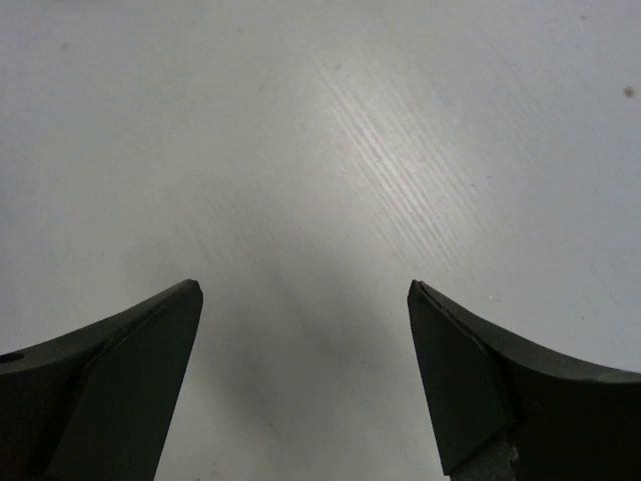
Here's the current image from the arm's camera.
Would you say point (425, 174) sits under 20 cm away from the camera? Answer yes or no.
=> no
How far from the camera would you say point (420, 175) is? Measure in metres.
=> 0.257 m
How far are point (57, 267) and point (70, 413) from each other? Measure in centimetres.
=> 24.9 cm
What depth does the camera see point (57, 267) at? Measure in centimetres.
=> 27.8 cm
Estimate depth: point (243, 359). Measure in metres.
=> 0.274 m
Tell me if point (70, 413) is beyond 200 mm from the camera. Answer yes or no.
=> no
